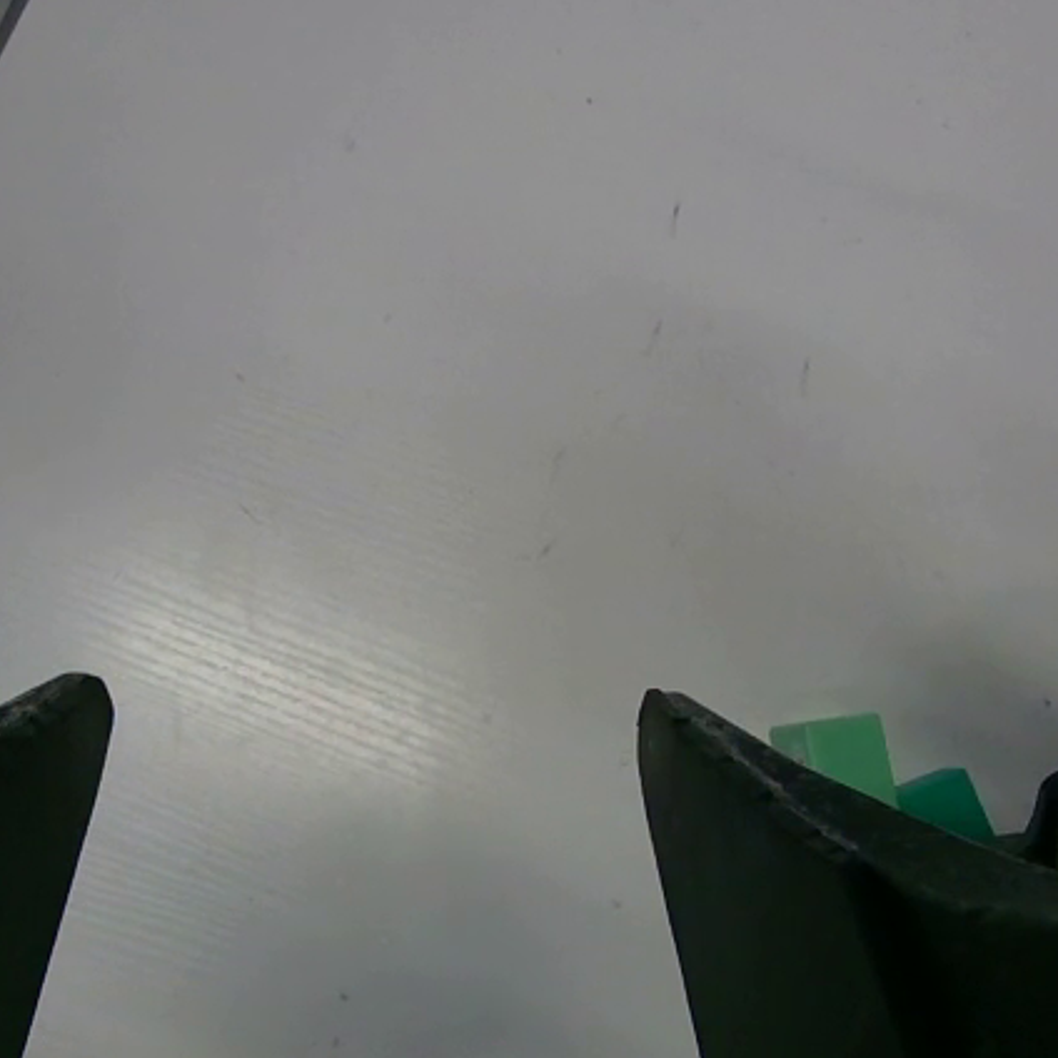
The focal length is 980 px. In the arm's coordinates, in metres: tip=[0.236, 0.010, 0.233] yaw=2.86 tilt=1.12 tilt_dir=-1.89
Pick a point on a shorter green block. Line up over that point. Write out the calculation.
Shorter green block: at (941, 797)
Where the gripper would land: (351, 778)
Error right in the picture ≈ 0.217 m
Error up in the picture ≈ -0.007 m
Picture right, in the arm's axes = (cos(yaw), sin(yaw)) = (cos(2.86), sin(2.86)) = (-0.961, 0.278)
Picture up, in the arm's axes = (-sin(yaw), cos(yaw)) = (-0.278, -0.961)
Move = error right × picture right + error up × picture up = 0.217 × (-0.961, 0.278) + (-0.007) × (-0.278, -0.961) = (-0.207, 0.067) m
Goal = tip + move = (0.236, 0.010) + (-0.207, 0.067) = (0.029, 0.077) m
Distance to move = √((-0.207)² + 0.067²) = 0.218 m
Already lined up (within 0.02 m)? 0.218 ≥ 0.02, so no
